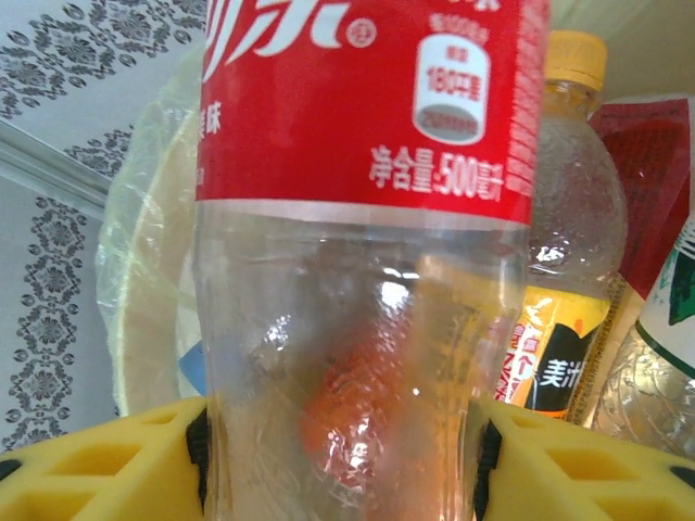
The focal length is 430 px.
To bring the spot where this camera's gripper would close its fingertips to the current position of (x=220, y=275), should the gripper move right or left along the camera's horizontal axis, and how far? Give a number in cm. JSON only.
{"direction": "left", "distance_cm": 2.0}

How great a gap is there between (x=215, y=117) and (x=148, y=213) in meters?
0.11

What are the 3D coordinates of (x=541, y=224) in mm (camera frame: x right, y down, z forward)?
(59, -12, 125)

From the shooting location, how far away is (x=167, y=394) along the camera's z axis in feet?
0.52

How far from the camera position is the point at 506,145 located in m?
0.06

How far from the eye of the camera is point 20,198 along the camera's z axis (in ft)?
1.53

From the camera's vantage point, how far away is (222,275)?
0.221 feet

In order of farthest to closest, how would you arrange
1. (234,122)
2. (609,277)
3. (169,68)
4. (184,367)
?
(169,68) > (184,367) > (609,277) > (234,122)

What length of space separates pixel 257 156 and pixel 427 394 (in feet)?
0.14

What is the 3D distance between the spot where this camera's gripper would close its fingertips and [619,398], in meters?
0.08

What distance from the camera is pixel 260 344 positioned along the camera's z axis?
0.214ft

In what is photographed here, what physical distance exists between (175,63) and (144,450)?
40.7 centimetres

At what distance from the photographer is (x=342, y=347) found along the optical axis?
0.203ft

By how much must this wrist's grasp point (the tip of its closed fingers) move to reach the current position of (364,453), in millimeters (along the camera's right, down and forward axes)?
(3, -6, -30)

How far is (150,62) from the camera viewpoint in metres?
0.39

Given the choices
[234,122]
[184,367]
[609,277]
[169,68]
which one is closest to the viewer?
[234,122]

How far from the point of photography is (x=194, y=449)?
0.08 m

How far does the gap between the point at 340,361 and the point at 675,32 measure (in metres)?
0.19

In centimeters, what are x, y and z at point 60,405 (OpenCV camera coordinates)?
(-30.9, 15.6, 46.7)

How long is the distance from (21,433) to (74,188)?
0.911 feet

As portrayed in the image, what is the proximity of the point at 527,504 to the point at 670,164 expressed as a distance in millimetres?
140

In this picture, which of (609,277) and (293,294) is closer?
(293,294)

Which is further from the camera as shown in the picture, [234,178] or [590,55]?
[590,55]

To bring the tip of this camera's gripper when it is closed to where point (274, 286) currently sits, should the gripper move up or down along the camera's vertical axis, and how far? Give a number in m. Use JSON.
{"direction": "up", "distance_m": 0.031}

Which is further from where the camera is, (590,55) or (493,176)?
(590,55)

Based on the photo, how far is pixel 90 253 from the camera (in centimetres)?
54.5

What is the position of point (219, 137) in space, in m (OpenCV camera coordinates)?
(-0.018, -0.018, 0.062)
